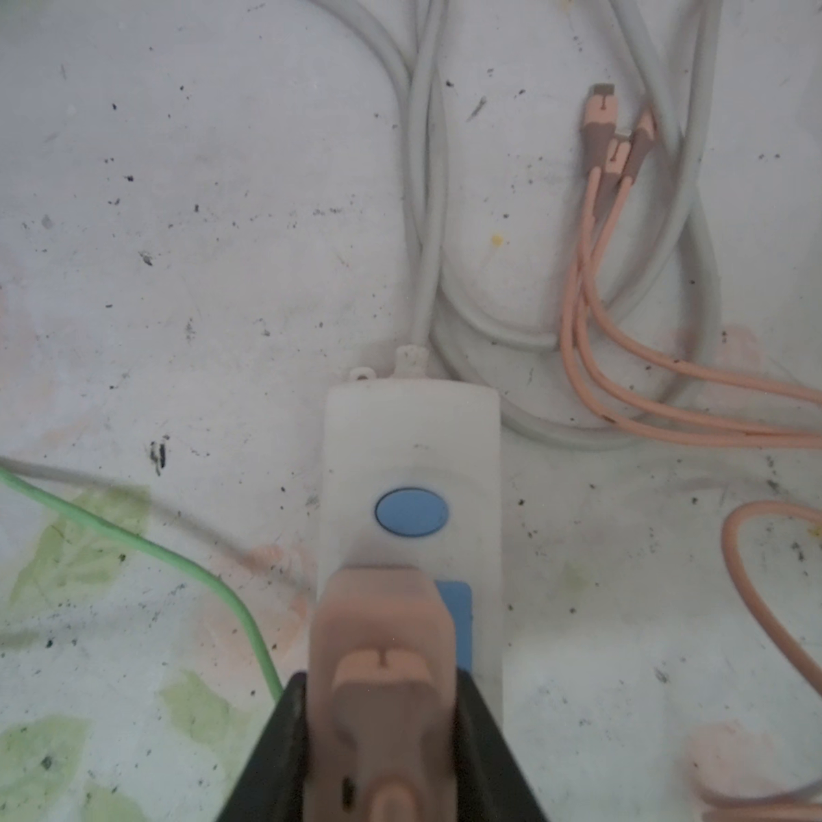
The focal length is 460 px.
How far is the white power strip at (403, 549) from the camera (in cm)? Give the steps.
Actual size ≈ 5.0 cm
Edges: (316, 549), (501, 549)
Size in the image = 501 − 316 = 185 px
Depth = focal length × actual size ÷ size in the image = 460 × 5.0 ÷ 185 = 12.4 cm
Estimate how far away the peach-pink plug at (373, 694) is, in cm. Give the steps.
Actual size ≈ 2.7 cm
Edges: (307, 694), (456, 694)
Size in the image = 456 − 307 = 149 px
Depth = focal length × actual size ÷ size in the image = 460 × 2.7 ÷ 149 = 8.3 cm
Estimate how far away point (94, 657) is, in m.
0.148
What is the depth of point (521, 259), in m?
0.166
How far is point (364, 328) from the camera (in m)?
0.163
